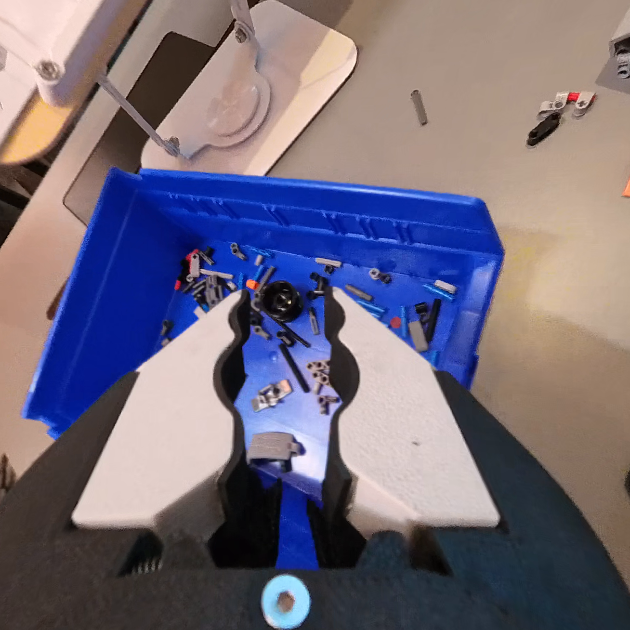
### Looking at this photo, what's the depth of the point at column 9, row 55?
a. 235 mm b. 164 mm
a.

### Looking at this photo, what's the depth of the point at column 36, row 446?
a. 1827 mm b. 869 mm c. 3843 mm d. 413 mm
d.

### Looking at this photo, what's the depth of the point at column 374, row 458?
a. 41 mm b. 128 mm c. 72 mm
c.

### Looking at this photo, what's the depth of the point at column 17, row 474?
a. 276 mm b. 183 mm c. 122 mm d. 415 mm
d.

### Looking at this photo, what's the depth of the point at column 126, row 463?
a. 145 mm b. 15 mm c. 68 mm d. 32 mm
c.

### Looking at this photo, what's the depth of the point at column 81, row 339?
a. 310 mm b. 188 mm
a.

